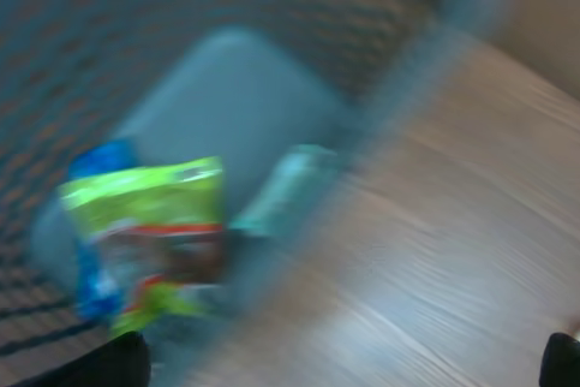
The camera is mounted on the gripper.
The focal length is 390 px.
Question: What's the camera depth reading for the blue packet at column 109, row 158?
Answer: 421 mm

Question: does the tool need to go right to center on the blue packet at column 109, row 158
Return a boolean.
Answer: false

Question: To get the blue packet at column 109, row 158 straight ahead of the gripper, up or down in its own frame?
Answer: down

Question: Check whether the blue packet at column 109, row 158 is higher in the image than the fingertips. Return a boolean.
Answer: true

